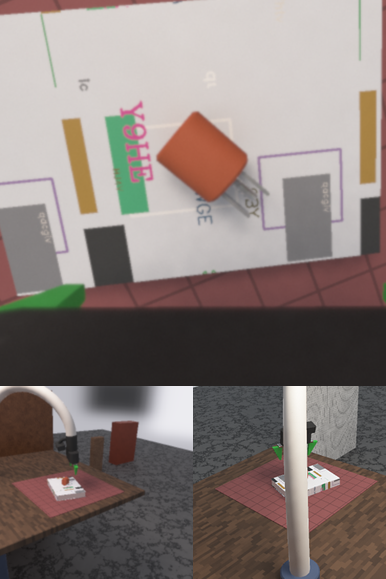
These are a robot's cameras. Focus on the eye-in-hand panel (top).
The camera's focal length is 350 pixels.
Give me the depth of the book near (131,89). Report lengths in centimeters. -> ~16.5 cm
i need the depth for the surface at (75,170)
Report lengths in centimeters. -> ~17.5 cm
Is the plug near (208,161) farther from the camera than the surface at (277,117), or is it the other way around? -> the surface at (277,117)
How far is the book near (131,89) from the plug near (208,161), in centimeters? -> ~5.6 cm
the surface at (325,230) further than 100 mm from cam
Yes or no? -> yes
